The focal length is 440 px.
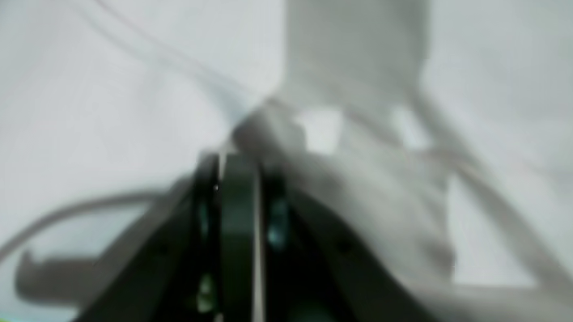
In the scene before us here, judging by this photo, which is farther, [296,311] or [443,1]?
[443,1]

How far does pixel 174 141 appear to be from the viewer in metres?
0.127

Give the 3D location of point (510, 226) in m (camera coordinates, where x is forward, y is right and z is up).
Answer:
(0.132, 0.064, -0.019)

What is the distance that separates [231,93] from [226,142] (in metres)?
0.014

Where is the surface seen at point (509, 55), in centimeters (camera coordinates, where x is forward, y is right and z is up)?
(13.5, 6.3, 3.0)

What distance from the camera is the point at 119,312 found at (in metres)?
0.065

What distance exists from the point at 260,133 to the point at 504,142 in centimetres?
6.9

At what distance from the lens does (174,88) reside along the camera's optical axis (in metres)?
0.128

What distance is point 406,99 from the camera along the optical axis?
0.131 metres

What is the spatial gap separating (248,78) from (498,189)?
78 millimetres

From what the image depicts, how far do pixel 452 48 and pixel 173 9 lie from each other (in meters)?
0.080

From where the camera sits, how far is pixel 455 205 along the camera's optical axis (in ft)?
0.433

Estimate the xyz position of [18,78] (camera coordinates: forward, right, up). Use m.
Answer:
(0.126, -0.079, 0.024)

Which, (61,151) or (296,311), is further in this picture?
(61,151)

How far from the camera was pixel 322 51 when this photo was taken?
0.427ft

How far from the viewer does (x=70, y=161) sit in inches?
4.95

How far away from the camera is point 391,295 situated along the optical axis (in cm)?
7.1

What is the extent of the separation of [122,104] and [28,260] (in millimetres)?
55

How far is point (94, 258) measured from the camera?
12.7 centimetres

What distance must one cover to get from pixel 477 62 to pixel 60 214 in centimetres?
12.9
